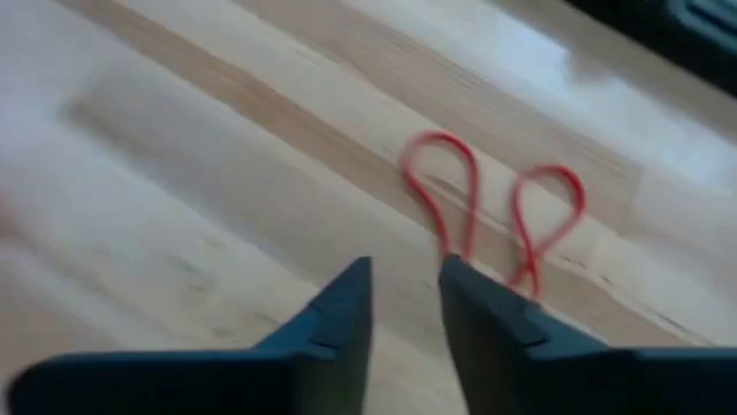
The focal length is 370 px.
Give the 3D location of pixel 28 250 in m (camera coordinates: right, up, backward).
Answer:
(-0.136, -0.017, -0.144)

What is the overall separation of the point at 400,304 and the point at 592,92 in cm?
14.1

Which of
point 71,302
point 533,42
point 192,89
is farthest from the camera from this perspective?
point 533,42

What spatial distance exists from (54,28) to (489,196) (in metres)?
0.21

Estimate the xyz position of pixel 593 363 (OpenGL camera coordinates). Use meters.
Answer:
(0.025, -0.018, -0.042)

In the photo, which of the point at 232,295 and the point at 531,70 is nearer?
the point at 232,295

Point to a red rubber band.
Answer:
(475, 189)

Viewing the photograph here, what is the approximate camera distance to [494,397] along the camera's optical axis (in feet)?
0.22

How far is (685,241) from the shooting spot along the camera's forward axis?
17.0 cm

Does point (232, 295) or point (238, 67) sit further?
point (238, 67)

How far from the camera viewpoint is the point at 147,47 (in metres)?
0.17

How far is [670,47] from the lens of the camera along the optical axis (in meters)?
0.18

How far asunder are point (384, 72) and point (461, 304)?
0.419 feet

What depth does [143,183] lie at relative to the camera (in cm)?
15.4

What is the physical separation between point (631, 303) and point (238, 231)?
6.73 inches

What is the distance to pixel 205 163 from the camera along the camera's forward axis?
159 mm

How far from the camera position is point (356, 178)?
16.3 cm

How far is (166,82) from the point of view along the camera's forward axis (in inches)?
6.51
